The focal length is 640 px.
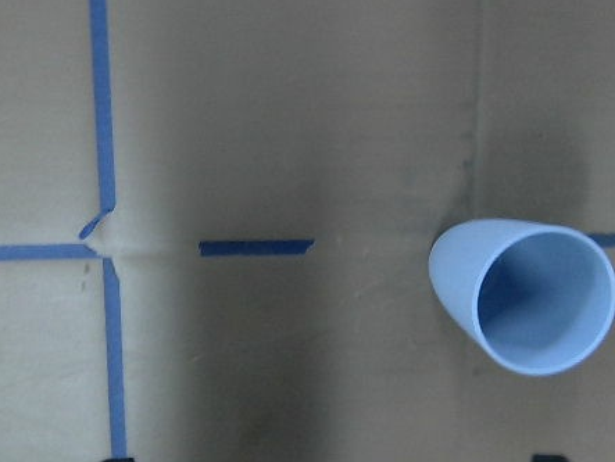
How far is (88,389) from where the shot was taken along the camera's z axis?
41.6 cm

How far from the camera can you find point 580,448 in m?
0.471

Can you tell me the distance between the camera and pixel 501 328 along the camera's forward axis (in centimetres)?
40.4

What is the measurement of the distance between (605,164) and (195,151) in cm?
27.3

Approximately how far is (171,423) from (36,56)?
0.249m

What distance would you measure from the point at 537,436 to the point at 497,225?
7.50 inches

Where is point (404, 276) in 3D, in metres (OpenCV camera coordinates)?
(0.065, 0.031, 0.432)

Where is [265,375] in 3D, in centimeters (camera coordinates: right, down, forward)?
(-2.8, 9.7, 43.0)

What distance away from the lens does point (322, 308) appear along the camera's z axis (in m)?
0.428

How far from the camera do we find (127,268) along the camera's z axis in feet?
1.333

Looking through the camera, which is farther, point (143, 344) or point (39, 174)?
point (143, 344)

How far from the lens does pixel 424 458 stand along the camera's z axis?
0.455 meters

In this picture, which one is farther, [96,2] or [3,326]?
[3,326]

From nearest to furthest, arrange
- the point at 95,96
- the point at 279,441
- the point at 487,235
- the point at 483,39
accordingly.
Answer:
the point at 487,235
the point at 95,96
the point at 483,39
the point at 279,441

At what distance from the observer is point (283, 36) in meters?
0.396

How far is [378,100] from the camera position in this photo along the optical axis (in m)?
0.410

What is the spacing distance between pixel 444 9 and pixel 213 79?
0.499 feet

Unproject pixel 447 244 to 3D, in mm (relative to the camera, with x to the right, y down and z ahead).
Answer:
(87, 9, 402)

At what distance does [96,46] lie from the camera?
382mm

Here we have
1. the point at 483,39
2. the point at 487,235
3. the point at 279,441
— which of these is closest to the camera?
the point at 487,235

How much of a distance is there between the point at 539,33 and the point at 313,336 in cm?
24.5

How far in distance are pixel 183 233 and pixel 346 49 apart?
15.5cm
